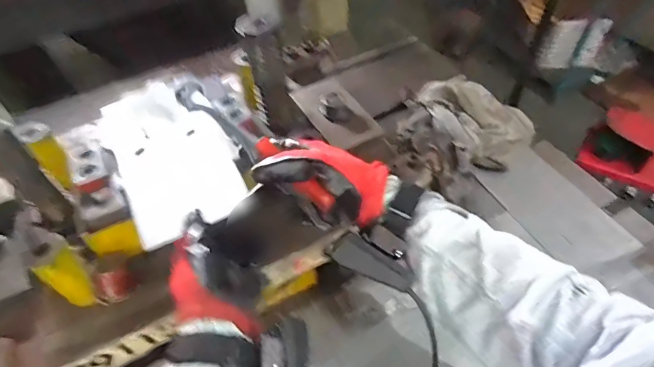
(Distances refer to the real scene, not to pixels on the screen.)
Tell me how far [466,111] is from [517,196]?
0.179 m

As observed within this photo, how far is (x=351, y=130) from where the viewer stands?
0.619m

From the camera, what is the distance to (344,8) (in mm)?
1000

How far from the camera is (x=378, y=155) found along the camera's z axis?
1.986 feet

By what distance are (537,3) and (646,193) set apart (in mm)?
1397

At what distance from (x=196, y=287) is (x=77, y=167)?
0.892 ft

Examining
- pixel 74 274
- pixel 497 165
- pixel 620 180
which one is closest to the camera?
pixel 74 274

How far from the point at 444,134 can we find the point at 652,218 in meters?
0.759

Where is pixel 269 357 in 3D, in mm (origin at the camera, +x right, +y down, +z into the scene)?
(-44, 135, 329)

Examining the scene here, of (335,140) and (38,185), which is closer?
(38,185)

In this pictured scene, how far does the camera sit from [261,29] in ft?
1.580

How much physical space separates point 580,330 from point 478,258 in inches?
3.21

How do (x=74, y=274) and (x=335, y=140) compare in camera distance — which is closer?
(x=74, y=274)

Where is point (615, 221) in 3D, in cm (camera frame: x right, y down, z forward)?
(45.5, 6.0, 67.4)

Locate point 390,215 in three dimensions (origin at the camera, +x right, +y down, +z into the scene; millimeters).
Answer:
(54, 27, 366)

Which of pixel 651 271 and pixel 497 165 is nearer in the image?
pixel 651 271

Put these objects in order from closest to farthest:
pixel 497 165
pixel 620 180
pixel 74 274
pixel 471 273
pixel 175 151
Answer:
1. pixel 471 273
2. pixel 74 274
3. pixel 175 151
4. pixel 497 165
5. pixel 620 180

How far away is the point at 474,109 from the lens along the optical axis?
78.9cm

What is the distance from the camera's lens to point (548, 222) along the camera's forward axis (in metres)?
0.710

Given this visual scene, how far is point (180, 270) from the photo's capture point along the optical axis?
0.370m

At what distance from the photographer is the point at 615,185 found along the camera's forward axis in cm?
110.6

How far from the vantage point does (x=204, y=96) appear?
17.79 inches

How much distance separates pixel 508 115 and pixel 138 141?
628 mm
